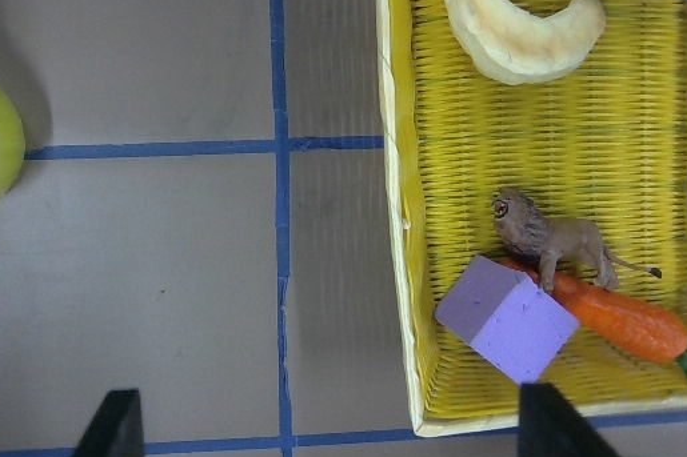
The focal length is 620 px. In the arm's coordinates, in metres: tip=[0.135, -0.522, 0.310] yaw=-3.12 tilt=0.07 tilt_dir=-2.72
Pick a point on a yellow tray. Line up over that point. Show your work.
Yellow tray: at (599, 141)
Spot straight below the gripper: (273, 224)
Offset right in the image ≈ 0.245 m
Offset up in the image ≈ 0.055 m
Image right, in the arm's axes = (cos(yaw), sin(yaw)) = (cos(-3.12), sin(-3.12)) = (-1.000, -0.022)
Image up, in the arm's axes = (-sin(yaw), cos(yaw)) = (0.022, -1.000)
Move = offset right × image right + offset up × image up = 0.245 × (-1.000, -0.022) + 0.055 × (0.022, -1.000) = (-0.244, -0.060) m
Target = tip + move = (0.135, -0.522) + (-0.244, -0.060) = (-0.109, -0.582) m
Length of the move = √((-0.244)² + (-0.060)²) = 0.251 m
Lined up before the move (within 0.02 m)? 0.251 ≥ 0.02, so no
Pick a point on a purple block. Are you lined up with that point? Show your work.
Purple block: at (495, 308)
Spot straight below the gripper: (273, 224)
Offset right in the image ≈ 0.143 m
Offset up in the image ≈ -0.051 m
Image right, in the arm's axes = (cos(yaw), sin(yaw)) = (cos(-3.12), sin(-3.12)) = (-1.000, -0.022)
Image up, in the arm's axes = (-sin(yaw), cos(yaw)) = (0.022, -1.000)
Move = offset right × image right + offset up × image up = 0.143 × (-1.000, -0.022) + (-0.051) × (0.022, -1.000) = (-0.144, 0.048) m
Target = tip + move = (0.135, -0.522) + (-0.144, 0.048) = (-0.009, -0.474) m
Length of the move = √((-0.144)² + 0.048²) = 0.152 m
Lined up (within 0.02 m)? 0.152 ≥ 0.02, so no
